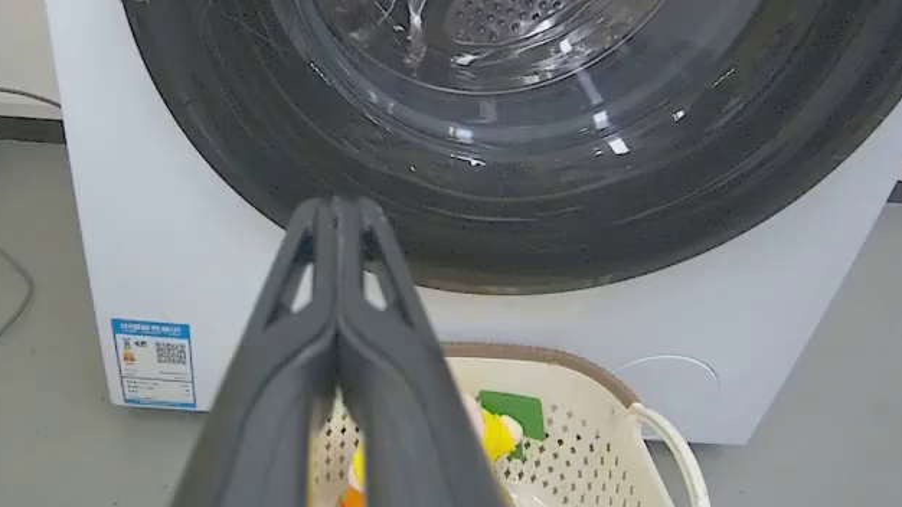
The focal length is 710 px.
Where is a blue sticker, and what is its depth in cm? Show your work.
Pixel: (150, 342)
Edges: (118, 366), (192, 360)
Size in the image = sqrt((192 - 118)**2 + (366 - 360)**2) = 74 px
Physical size ~ 7.0 cm
Distance from the camera = focal length * physical size / size in the image = 710 * 7.0 / 74 = 67.2 cm
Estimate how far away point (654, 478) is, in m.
0.513
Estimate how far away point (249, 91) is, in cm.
46.6
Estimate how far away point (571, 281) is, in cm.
51.8
